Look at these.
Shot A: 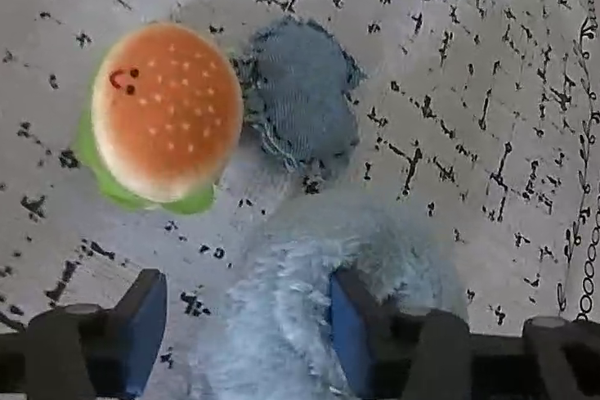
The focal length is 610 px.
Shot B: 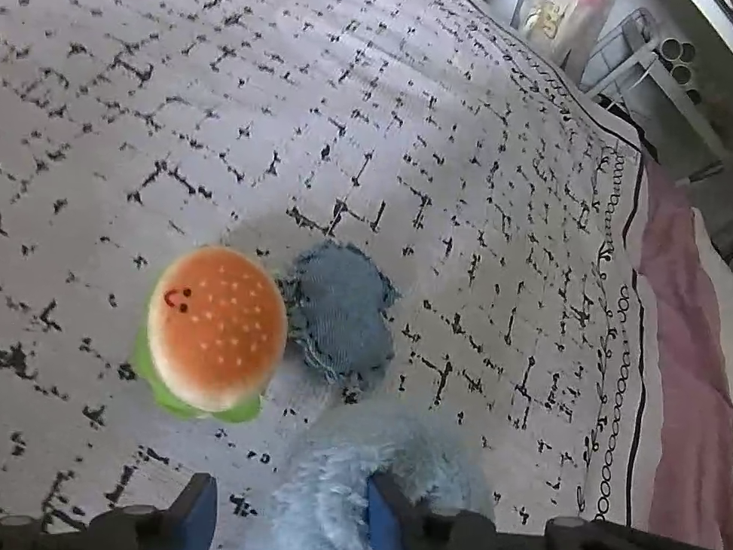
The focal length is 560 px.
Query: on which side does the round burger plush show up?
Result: left
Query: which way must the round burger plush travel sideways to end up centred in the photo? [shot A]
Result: right
